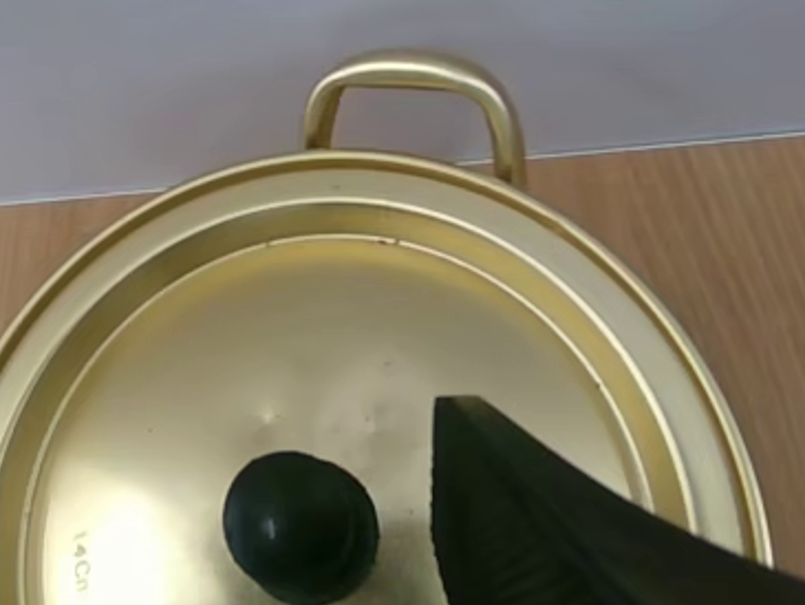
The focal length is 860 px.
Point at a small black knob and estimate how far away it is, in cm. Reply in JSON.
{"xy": [303, 526], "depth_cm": 14.8}
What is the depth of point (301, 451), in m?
0.179
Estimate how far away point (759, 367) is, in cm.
23.6
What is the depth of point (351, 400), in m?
0.184
